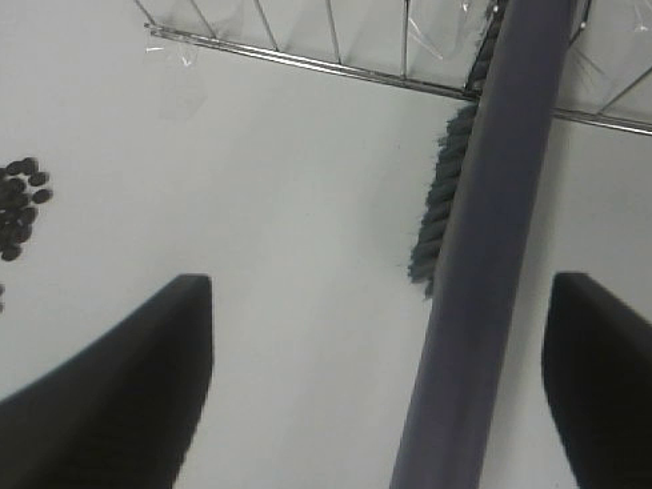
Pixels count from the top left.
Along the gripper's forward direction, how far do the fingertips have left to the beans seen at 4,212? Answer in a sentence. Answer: Along where the gripper points, the separation between its tips and the beans seen at 4,212 is 9.6 in.
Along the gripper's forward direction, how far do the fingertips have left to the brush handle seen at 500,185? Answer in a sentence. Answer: Along where the gripper points, the separation between its tips and the brush handle seen at 500,185 is 5.4 in.
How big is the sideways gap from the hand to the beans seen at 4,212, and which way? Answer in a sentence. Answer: The lateral move that lines the hand up with the beans seen at 4,212 is 8.1 in left.
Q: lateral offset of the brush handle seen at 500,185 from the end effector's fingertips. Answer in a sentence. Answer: Seen from the wrist camera, the brush handle seen at 500,185 is offset from the fingertips by 2.0 in right.
